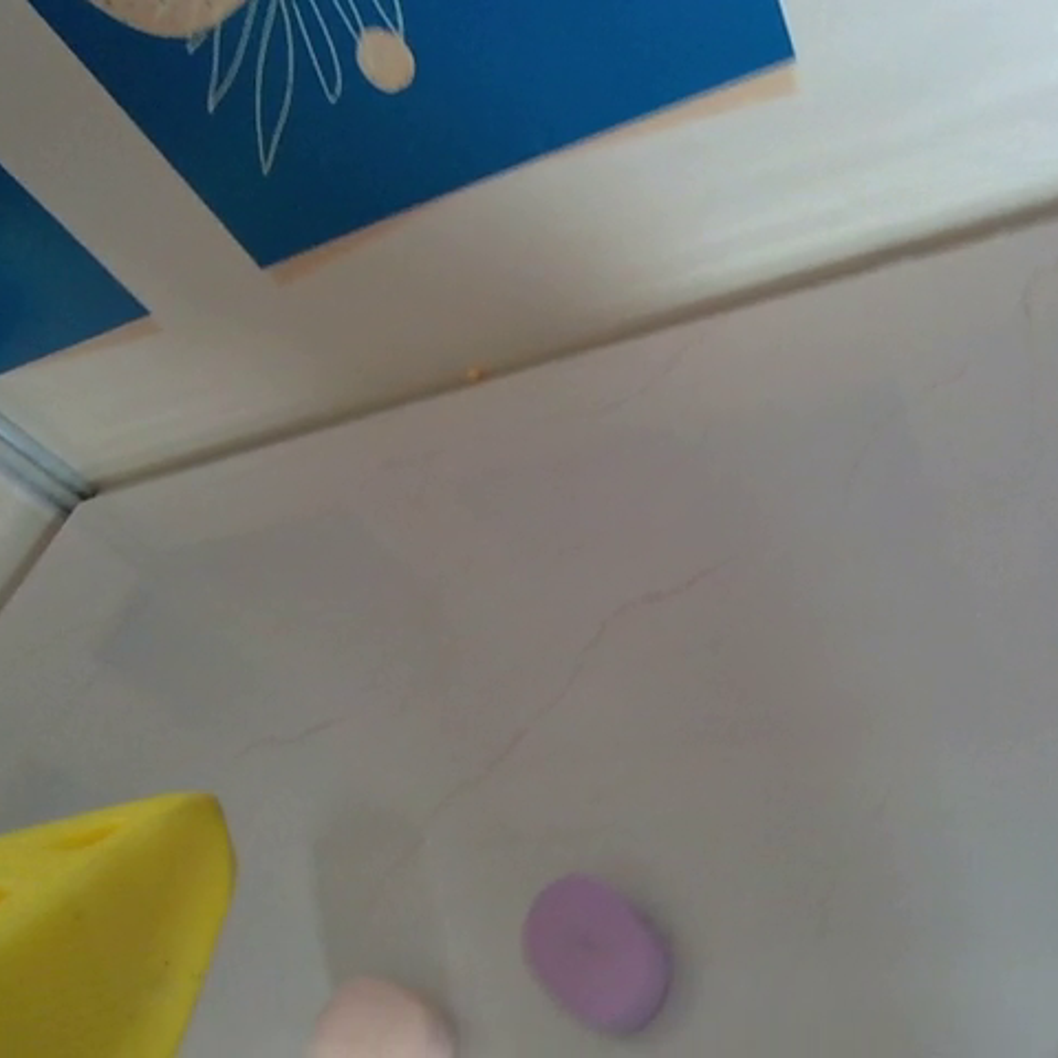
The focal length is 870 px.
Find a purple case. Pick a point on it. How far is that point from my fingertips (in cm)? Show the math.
Where the fingertips would meet: pixel (658, 838), depth ≈ 9.4 cm
Purple case: pixel (596, 953), depth ≈ 31.3 cm
Forward = object depth − fingertip depth = 31.3 − 9.4 = 21.9 cm
Right of the fingertips ≈ -1.9 cm
Down from the fingertips ≈ 12.1 cm
Distance = √(forward² + right² + down²) = √(21.9² + (-1.9)² + 12.1²) = 25.1 cm
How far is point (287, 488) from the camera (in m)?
0.688
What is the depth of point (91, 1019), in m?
0.073
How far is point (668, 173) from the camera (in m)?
0.542
